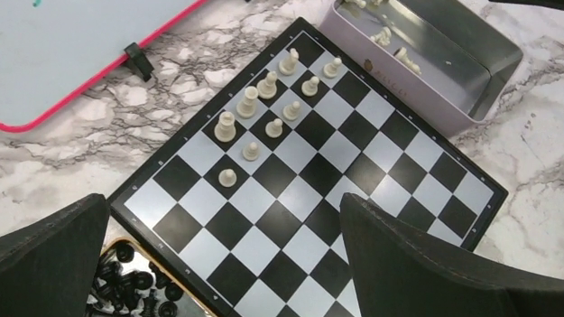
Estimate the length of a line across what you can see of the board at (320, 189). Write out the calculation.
Actual size ≈ 27.7 cm
Opposite edges: (212, 310), (400, 102)
Size in pixels = √((400 - 212)² + (310 - 102)²) = 280 px
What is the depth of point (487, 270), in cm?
7.5
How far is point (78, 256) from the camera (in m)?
0.12
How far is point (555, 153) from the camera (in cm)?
43.6
